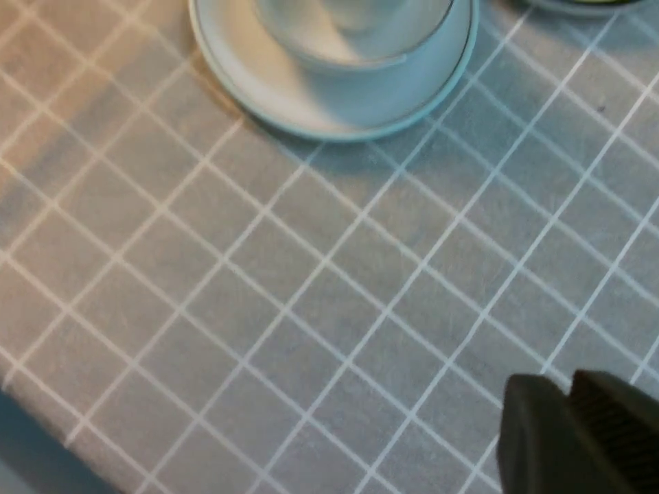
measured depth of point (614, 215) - 41.6 centimetres
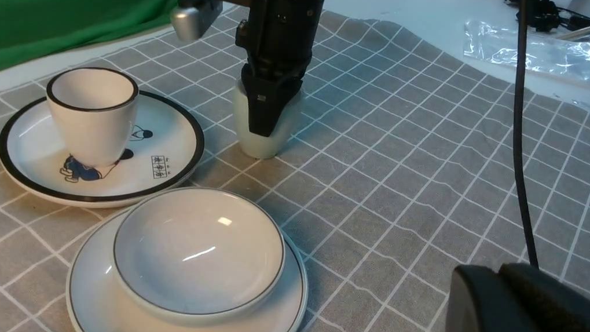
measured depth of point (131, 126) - 49.5 centimetres
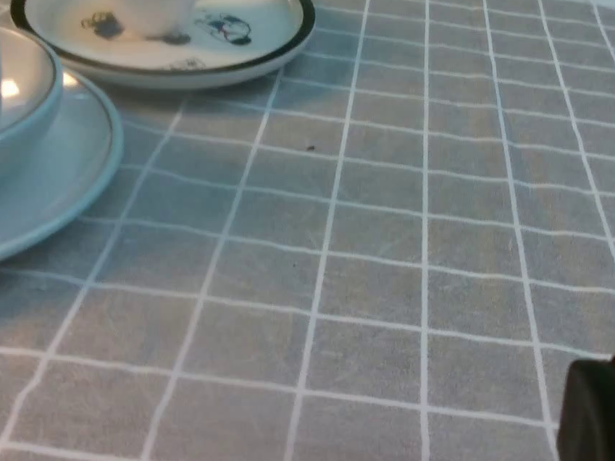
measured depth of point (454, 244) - 32.3 centimetres
